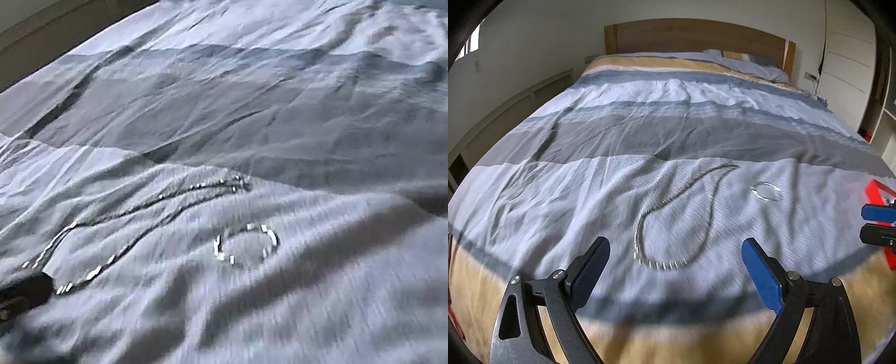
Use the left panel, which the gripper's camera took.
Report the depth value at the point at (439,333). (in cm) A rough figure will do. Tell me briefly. The point at (439,333) is at a depth of 17 centimeters.
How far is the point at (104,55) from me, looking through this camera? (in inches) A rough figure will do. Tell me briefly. The depth of the point at (104,55) is 27 inches.
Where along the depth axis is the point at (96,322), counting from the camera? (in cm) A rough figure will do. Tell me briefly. The camera is separated from the point at (96,322) by 23 centimeters.
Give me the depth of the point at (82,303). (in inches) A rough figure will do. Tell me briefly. Looking through the camera, the point at (82,303) is about 10 inches away.
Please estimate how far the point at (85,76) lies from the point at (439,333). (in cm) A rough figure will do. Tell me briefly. The straight-line distance between the point at (85,76) and the point at (439,333) is 60 centimeters.
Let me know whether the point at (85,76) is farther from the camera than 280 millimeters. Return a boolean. true
